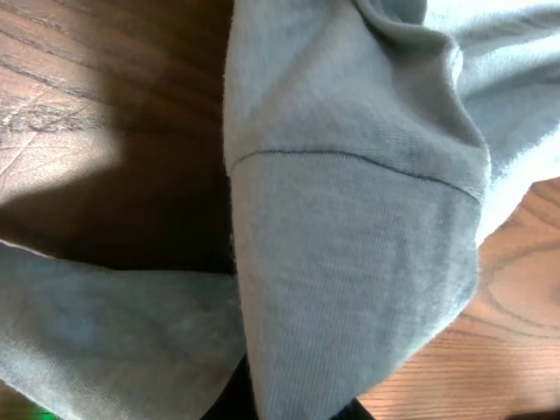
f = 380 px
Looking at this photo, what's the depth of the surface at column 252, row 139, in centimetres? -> About 11.2 cm from the camera.
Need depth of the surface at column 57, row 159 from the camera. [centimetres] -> Estimated at 13.7 cm.
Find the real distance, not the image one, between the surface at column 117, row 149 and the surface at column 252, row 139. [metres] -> 0.061 m or so.
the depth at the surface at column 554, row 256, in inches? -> About 10.9 in.
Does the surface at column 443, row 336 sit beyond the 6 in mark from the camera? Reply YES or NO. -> YES
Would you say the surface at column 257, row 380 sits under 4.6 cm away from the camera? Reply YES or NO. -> NO
